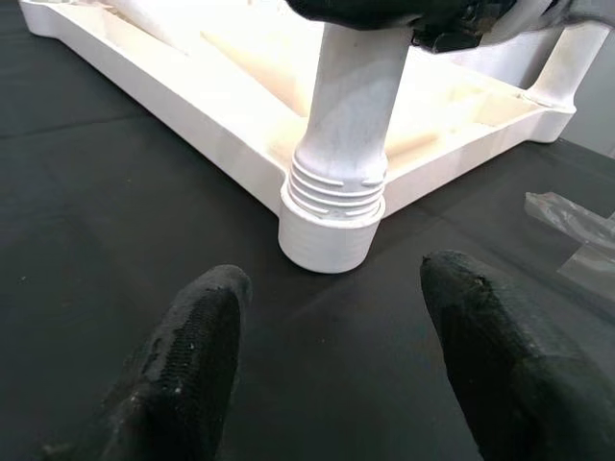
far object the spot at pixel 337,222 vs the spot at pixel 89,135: the spot at pixel 89,135
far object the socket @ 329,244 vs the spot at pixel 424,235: the spot at pixel 424,235
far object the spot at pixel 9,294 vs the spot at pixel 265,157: the spot at pixel 265,157
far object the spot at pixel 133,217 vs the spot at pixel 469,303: the spot at pixel 133,217
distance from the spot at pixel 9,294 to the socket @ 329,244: 5.6 inches
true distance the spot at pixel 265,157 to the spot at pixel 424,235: 4.6 inches
